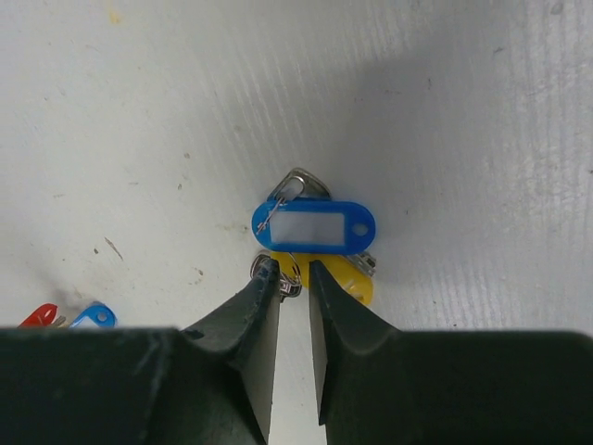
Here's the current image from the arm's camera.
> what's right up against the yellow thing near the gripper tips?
A blue key tag is right next to the yellow one.
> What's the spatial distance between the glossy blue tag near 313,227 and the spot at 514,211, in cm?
About 6.8 centimetres apart.
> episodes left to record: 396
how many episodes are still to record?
There are 396 episodes left to record.
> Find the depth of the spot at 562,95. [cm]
The camera is 9.6 centimetres from the spot at 562,95.
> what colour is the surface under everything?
The surface is a whitish grey.
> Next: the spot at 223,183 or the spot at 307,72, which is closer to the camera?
The spot at 307,72 is nearer the lens.
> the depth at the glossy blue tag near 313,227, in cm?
Maybe 14.0 centimetres.
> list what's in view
blue, yellow and red tags, metal rings, dark gripper fingers
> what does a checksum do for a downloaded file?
It lets you check that the file wasn't corrupted or changed.
